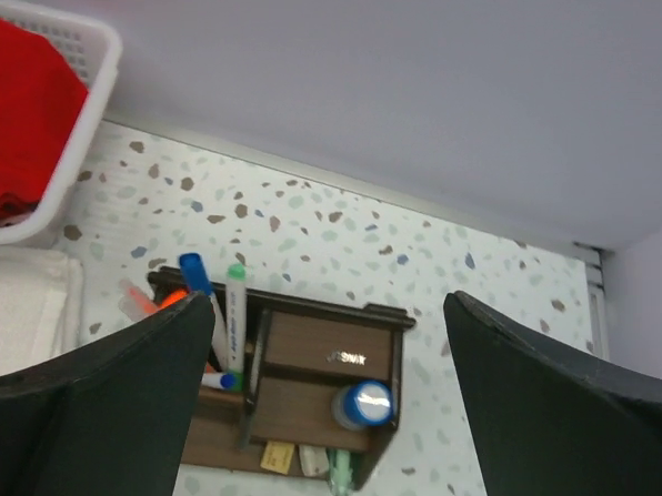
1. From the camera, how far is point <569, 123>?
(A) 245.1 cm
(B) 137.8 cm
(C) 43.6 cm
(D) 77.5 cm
(C) 43.6 cm
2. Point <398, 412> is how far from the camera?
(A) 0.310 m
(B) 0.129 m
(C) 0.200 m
(A) 0.310 m
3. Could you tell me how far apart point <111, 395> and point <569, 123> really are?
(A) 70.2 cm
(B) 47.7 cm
(B) 47.7 cm
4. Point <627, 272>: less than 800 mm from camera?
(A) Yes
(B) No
(A) Yes
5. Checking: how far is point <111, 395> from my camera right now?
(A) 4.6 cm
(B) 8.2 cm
(B) 8.2 cm
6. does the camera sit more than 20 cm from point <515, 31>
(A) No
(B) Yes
(B) Yes
